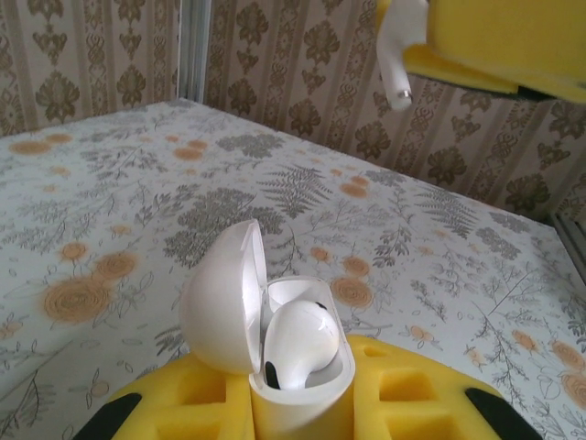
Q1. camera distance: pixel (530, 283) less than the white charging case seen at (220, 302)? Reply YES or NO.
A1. NO

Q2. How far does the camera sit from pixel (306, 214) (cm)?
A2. 42.8 cm

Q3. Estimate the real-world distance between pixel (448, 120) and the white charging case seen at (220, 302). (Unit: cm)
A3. 63.6 cm

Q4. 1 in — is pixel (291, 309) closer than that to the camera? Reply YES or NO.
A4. NO

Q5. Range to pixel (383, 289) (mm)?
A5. 340 mm

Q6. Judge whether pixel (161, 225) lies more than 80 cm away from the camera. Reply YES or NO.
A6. NO

